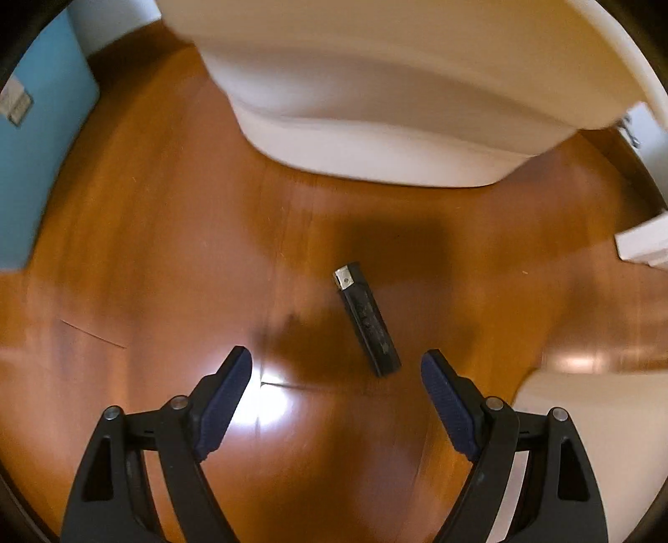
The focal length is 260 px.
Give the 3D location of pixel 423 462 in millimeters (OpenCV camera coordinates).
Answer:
(73, 148, 163)

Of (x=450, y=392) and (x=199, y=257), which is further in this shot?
(x=199, y=257)

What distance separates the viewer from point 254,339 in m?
0.17

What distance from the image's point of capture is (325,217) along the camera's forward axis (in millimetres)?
190

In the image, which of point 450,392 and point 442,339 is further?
point 442,339

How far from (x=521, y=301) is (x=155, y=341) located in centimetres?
31.7

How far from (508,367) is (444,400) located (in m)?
0.14

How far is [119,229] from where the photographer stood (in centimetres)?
18.1

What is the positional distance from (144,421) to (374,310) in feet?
0.49

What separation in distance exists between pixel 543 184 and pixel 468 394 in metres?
0.29

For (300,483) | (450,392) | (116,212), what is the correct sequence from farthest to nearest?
(116,212)
(300,483)
(450,392)

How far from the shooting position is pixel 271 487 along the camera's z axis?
15.2 centimetres

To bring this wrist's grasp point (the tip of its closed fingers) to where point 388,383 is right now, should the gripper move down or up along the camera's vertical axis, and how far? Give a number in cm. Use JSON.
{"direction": "down", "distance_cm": 3.9}

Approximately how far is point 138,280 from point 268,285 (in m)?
0.12

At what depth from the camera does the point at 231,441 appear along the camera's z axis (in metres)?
0.16

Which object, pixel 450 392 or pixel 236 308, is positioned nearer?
pixel 450 392

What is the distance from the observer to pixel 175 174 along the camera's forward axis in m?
0.19

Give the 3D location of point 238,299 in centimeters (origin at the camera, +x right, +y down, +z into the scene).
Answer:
(-6.8, 1.3, 17.7)

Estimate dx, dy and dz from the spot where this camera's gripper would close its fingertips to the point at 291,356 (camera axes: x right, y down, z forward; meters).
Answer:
(-0.029, 0.018, 0.042)

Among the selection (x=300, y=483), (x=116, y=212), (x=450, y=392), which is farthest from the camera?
(x=116, y=212)

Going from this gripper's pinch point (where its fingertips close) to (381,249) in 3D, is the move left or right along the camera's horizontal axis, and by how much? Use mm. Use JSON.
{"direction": "right", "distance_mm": 36}

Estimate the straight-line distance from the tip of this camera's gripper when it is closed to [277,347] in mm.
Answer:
59

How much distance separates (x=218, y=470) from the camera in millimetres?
152

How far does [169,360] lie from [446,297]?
0.22m

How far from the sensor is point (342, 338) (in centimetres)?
17.6

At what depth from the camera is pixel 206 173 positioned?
0.630ft

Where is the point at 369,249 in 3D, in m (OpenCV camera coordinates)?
(0.027, -0.023, 0.188)
